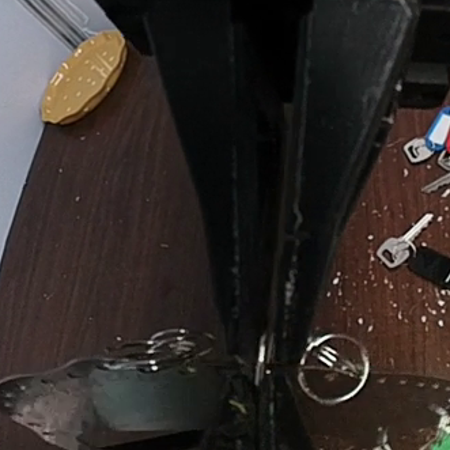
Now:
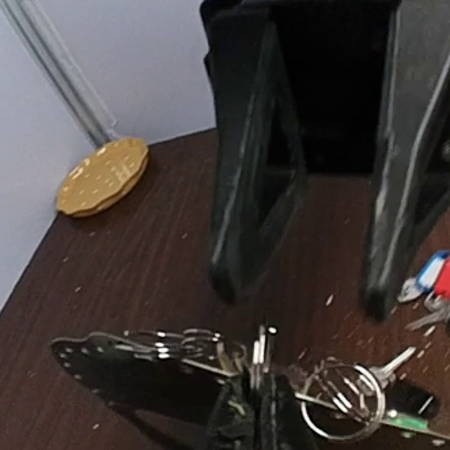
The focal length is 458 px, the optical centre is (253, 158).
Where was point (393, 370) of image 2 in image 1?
[412, 239]
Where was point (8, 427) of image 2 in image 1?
[36, 356]
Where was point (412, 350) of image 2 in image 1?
[430, 216]
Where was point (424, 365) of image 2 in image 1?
[445, 230]
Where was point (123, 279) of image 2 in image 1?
[120, 179]
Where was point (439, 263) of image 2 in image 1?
[448, 119]
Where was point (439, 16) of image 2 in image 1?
moved
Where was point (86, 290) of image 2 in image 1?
[86, 197]
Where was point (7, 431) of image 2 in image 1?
[35, 360]
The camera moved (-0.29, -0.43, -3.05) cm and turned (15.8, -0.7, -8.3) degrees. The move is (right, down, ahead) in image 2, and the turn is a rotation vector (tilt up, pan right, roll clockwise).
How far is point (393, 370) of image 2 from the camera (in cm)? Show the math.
Match in image 1: (412, 239)
Lens distortion: too large to triangulate
Depth by eye ≈ 33.3 cm
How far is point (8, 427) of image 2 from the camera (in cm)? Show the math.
Match in image 1: (36, 356)
Lens distortion: too large to triangulate
Depth by eye ≈ 42.5 cm
